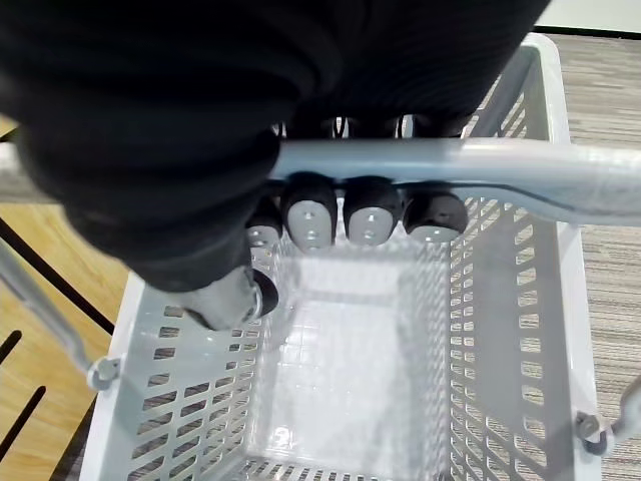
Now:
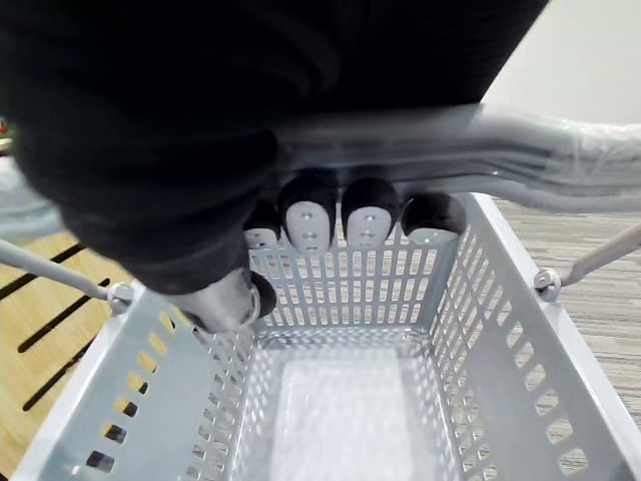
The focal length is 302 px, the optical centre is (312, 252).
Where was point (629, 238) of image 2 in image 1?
out of view
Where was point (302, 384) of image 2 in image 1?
hidden
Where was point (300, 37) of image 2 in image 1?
on the gripper
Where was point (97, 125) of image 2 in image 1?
on the gripper
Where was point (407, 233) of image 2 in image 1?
on the gripper
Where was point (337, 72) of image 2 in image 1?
on the gripper
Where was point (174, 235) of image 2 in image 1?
on the gripper
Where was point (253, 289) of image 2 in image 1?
on the gripper
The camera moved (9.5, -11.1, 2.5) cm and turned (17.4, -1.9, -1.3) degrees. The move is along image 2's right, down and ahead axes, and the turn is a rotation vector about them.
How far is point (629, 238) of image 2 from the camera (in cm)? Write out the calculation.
In image 1: out of view, so can't triangulate
Estimated depth ≈ 13.0 cm
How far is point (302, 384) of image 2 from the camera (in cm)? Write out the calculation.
In image 1: hidden, so can't triangulate
Estimated depth ≈ 34.5 cm
